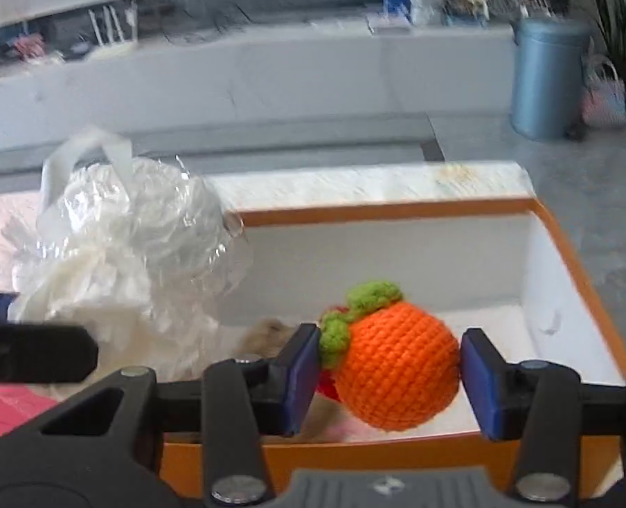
**Question:** Check whether the distance from the camera to pixel (199, 41) exceeds 400 centimeters.
**Answer:** no

**Question:** What's the camera's distance to the blue bin near (546, 75)? Answer in centimetres. A rough figure will do.
**Answer:** 141

**Question:** How far is pixel (239, 69) from where the picture was taken? Answer in centimetres. A rough figure will do.
**Answer:** 168

**Question:** Kindly provide the distance between the blue bin near (546, 75) and the orange crocheted fruit near (397, 365). Answer in centimetres. A rough figure will do.
**Answer:** 157

**Question:** camera to the white TV bench near (193, 82) distance pls
Answer in centimetres. A rough figure will do.
**Answer:** 171

**Question:** Based on this photo, what's the distance between pixel (565, 184) and pixel (199, 41)? Answer in centimetres. A rough figure will do.
**Answer:** 129

**Question:** Need to know if the orange crocheted fruit near (397, 365) is further from the camera than pixel (221, 61).
**Answer:** no

